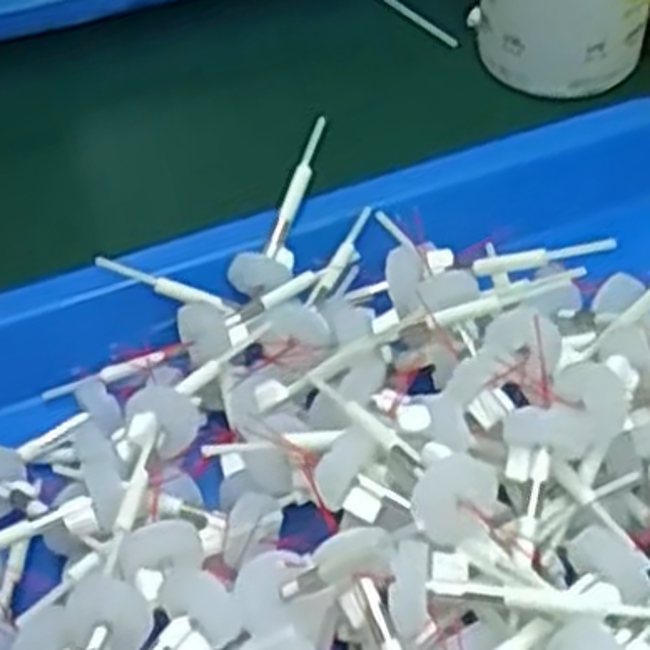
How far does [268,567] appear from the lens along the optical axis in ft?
0.930

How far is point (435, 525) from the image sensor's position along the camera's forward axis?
0.281 m

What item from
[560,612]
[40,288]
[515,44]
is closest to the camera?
[560,612]

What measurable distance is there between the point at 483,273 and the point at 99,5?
26.2 centimetres

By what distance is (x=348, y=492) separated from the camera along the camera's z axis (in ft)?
0.973

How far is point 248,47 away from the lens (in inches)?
20.61

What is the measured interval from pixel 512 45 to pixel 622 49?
4.4 cm

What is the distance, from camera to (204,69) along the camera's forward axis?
516 millimetres

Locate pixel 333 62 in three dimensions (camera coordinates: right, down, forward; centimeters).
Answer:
(0.4, -11.7, 52.0)

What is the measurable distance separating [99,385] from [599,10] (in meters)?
0.243

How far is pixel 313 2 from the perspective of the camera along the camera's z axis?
0.532 meters

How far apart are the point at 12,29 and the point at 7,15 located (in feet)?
0.053

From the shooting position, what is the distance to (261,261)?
380 millimetres

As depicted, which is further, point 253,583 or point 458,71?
point 458,71

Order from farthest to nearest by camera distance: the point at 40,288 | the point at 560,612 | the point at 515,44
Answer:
the point at 515,44 → the point at 40,288 → the point at 560,612

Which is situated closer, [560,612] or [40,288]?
[560,612]

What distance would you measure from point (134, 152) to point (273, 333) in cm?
18.8

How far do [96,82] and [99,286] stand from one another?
0.524ft

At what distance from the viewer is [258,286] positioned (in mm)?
381

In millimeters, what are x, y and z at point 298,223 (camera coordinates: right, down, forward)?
(-9, -35, 396)

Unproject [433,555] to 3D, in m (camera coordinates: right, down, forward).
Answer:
(0.025, 0.054, 0.282)

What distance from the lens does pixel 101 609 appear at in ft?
0.946

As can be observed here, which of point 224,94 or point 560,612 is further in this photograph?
point 224,94
